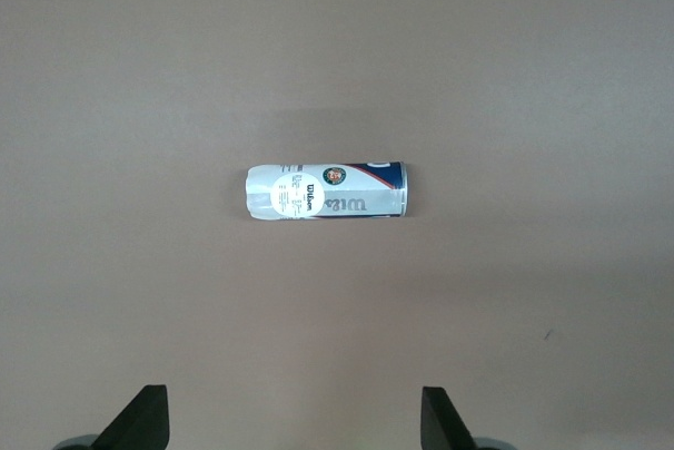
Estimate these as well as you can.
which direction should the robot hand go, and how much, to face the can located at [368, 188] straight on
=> 2.7 inches to the right; 4.1 inches up
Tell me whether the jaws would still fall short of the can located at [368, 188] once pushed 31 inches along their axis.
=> no
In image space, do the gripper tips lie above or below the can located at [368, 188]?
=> below
